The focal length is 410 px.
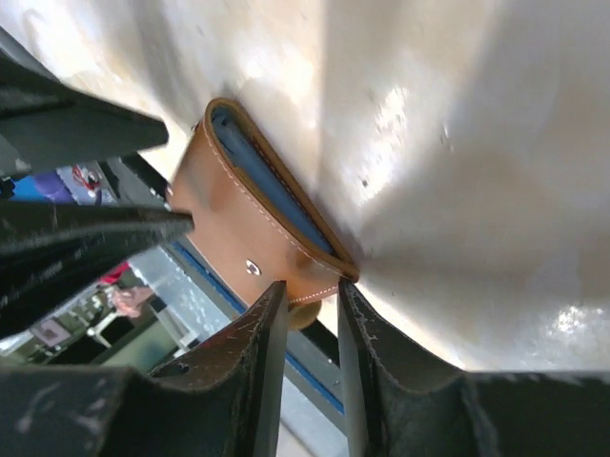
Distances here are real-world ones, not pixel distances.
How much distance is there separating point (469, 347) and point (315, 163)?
0.074 meters

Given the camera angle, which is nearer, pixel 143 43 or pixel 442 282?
pixel 442 282

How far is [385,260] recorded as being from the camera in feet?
0.422

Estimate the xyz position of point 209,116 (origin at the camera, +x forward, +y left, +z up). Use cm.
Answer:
(13.5, 3.1, 3.6)

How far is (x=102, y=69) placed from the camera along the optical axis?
0.224 metres

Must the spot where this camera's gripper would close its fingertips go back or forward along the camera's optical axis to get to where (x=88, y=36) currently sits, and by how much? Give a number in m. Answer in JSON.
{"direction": "forward", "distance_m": 0.061}

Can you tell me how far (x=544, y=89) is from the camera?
6.3 centimetres

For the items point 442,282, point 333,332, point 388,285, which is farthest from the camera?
point 333,332

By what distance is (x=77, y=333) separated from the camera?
343.5cm

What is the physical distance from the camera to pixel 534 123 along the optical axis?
0.220 ft

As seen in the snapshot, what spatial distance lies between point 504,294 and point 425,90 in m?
0.053

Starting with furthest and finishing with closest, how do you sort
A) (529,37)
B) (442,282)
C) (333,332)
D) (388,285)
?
(333,332)
(388,285)
(442,282)
(529,37)

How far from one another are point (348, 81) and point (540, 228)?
5.2 centimetres

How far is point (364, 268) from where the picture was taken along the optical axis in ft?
0.469

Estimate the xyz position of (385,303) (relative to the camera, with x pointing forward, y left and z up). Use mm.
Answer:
(147, -29, -27)

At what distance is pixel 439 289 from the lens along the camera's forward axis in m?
0.117

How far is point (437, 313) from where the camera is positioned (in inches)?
4.93

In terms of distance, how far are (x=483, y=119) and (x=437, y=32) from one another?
1.7 centimetres

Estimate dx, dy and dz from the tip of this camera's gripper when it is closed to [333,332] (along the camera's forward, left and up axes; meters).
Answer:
(0.062, -0.012, -0.032)

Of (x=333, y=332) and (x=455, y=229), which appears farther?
(x=333, y=332)

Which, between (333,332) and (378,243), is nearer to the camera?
(378,243)

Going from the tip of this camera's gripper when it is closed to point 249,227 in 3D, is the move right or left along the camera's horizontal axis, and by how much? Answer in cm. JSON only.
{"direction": "left", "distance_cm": 2.3}

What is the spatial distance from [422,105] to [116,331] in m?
4.554

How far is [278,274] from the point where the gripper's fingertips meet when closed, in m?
0.015

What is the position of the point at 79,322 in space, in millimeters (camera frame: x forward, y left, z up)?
(3404, 1828, -763)

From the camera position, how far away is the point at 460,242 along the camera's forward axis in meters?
0.098
